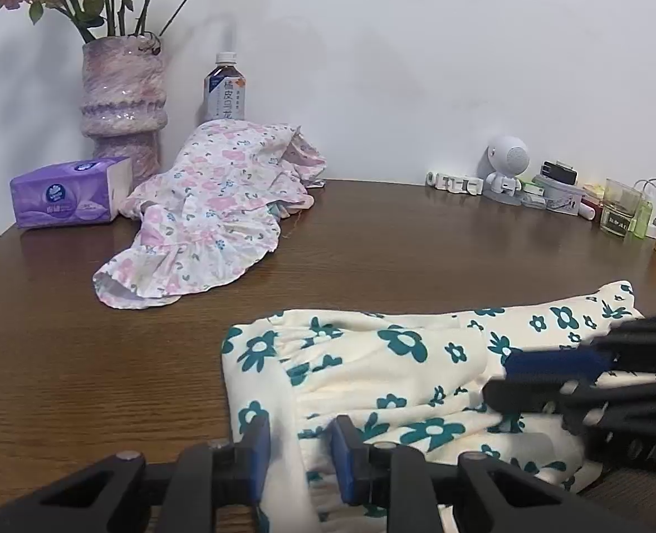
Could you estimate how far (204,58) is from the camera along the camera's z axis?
60.1 centimetres

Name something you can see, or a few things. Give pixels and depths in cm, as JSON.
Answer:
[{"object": "purple tissue box", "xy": [69, 192], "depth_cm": 40.6}, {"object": "crumpled pink floral garment", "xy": [200, 218], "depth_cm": 36.8}, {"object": "brown table", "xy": [21, 373], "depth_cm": 20.0}, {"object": "drink bottle", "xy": [224, 90], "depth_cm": 56.5}]

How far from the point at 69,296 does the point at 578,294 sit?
19.32 inches

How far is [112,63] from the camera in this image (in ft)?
1.517

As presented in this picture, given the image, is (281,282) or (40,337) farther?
(281,282)

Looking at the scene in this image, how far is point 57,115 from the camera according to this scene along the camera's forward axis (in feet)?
1.860

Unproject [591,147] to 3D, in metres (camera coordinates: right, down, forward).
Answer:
(0.624, -0.308, 0.823)

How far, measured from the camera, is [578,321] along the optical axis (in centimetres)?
29.8

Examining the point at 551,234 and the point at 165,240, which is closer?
the point at 165,240

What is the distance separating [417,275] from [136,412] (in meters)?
0.269

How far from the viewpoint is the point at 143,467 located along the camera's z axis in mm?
79

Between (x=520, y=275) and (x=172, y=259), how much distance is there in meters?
0.345

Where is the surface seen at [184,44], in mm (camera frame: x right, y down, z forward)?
(-222, -372, 583)

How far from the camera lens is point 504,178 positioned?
0.754 metres

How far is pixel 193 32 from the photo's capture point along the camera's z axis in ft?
1.895

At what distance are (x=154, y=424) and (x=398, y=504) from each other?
0.156 metres

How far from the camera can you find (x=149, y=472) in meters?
0.079

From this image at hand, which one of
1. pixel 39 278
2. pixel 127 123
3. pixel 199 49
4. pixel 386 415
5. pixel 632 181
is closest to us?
pixel 386 415
